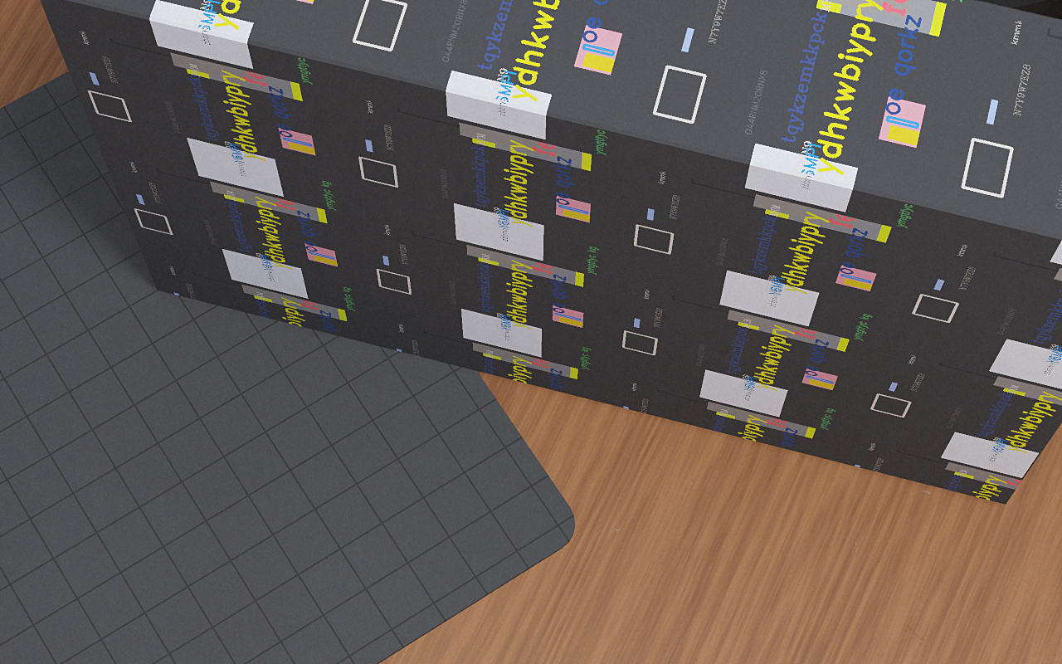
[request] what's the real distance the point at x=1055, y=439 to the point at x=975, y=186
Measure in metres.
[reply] 0.210
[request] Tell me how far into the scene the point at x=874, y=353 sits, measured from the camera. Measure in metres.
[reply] 0.632
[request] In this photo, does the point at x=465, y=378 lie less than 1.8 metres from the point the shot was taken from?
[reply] yes
